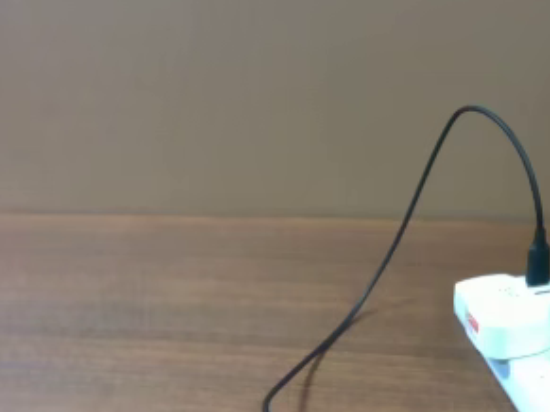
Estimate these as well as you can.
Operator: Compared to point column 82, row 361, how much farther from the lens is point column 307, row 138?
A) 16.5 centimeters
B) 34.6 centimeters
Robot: A)
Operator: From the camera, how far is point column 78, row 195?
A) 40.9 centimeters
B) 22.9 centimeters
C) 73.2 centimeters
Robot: C)
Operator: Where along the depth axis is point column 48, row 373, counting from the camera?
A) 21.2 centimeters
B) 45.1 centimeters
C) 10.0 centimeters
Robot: B)
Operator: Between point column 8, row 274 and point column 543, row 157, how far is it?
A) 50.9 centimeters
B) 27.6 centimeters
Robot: A)
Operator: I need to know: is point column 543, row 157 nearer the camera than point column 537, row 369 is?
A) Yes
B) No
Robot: B)
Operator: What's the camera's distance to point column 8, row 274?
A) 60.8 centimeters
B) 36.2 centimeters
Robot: A)
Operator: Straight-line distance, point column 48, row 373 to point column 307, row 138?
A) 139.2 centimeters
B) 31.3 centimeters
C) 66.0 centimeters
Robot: B)
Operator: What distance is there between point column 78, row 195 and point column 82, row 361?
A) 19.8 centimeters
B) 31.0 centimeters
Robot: B)
